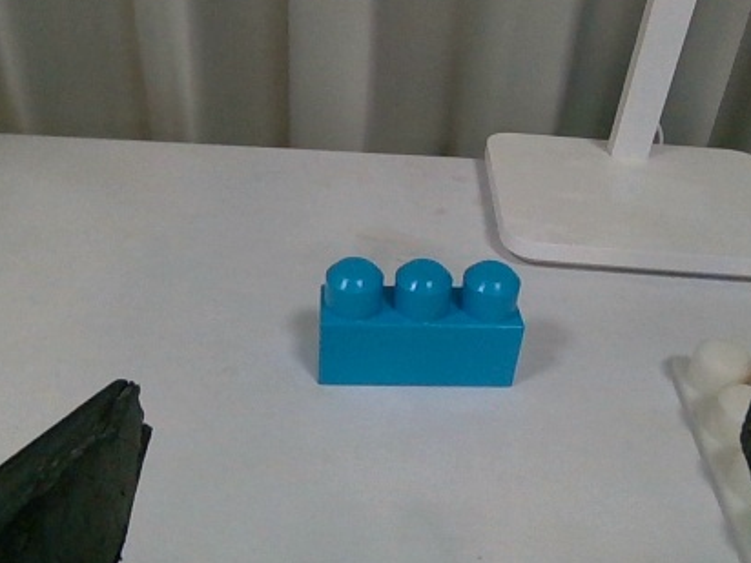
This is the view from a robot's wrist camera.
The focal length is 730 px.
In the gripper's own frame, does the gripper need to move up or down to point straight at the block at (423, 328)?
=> For pointing at the block at (423, 328), the required vertical shift in the gripper's own frame is down.
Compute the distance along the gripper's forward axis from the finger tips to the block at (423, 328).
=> Only counting the approach direction, the block at (423, 328) is forward of the fingertip plane by 19.3 centimetres.
